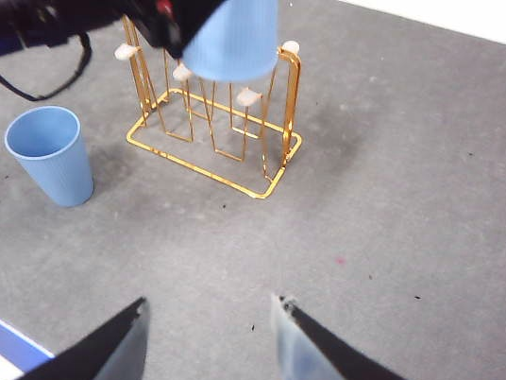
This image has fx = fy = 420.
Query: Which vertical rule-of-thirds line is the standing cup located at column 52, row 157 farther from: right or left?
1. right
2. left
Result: 1.
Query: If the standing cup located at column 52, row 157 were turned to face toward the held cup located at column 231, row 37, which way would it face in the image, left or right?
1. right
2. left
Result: 1.
